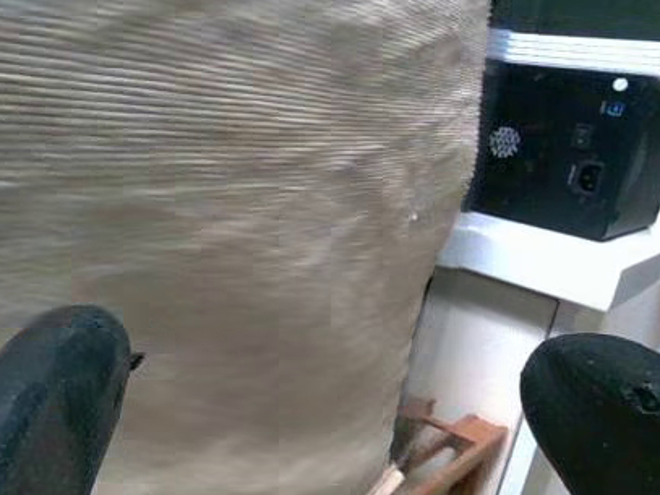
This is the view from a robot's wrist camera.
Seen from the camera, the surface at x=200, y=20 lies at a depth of nineteen centimetres.
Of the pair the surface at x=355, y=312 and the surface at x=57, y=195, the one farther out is the surface at x=355, y=312.
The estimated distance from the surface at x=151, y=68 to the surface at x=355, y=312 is sixteen centimetres.
